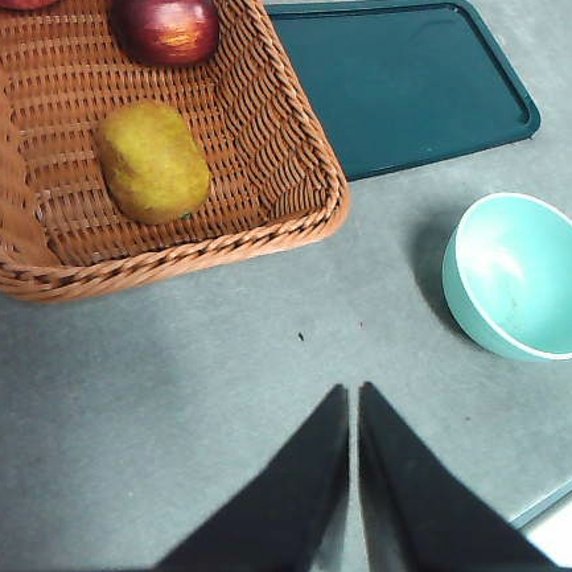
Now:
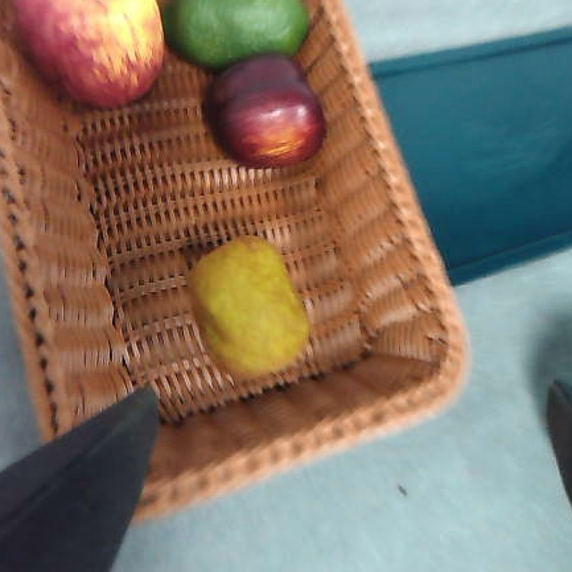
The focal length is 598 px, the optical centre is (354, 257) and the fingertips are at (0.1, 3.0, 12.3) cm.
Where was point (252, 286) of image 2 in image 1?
[157, 130]
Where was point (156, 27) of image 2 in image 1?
out of view
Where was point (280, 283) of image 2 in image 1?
[183, 134]
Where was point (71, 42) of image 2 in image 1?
out of view
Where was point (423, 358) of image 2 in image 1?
[312, 205]
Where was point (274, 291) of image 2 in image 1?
[177, 138]
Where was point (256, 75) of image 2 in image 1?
out of view
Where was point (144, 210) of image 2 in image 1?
[55, 98]
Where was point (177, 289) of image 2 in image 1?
[87, 161]
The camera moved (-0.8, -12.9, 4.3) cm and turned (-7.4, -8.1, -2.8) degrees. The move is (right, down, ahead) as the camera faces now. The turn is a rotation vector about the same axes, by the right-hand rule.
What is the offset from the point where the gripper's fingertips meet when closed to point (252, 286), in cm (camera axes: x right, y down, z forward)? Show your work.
Match in image 1: (157, 130)
Lens distortion: small
Without the rotation = (157, 130) rotated by (7.4, 8.1, 2.8) degrees = (250, 45)
Parallax in y = 45 - 286 = -241 px
Pixels from centre = 45 - 257 = -212 px
Depth = (focal length * move down - pixels from centre * move ahead) / parallax = (598 * (-12.9) - (-212) * 4.3) / (-241) = (-7714.2 - (-911.6)) / (-241) = -6802.6 / (-241) = 28.2 cm
Right of the camera = (x - centre x) * depth / focal length = (252 - 354) * 28.2 / 598 = -4.8 cm
Down from the camera = (y - centre y) * depth / focal length = (286 - 257) * 28.2 / 598 = 1.4 cm
From the fingertips = (right, down, depth) - fingertips = (-4.8, 1.4, 28.2) - (0.1, 3.0, 12.3) = (-4.9, -1.6, 15.9) cm
Between the fingers? no
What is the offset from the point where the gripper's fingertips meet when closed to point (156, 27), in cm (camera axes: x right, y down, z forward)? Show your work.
Match in image 1: out of view, so can't triangulate
Depth by eye ≈ 31.5 cm
Right of the camera = (x - centre x) * depth / focal length = (156 - 354) * 31.5 / 598 = -10.4 cm
Down from the camera = (y - centre y) * depth / focal length = (27 - 257) * 31.5 / 598 = -12.1 cm
From the fingertips = (right, down, depth) - fingertips = (-10.4, -12.1, 31.5) - (0.1, 3.0, 12.3) = (-10.5, -15.1, 19.2) cm
Between the fingers? no
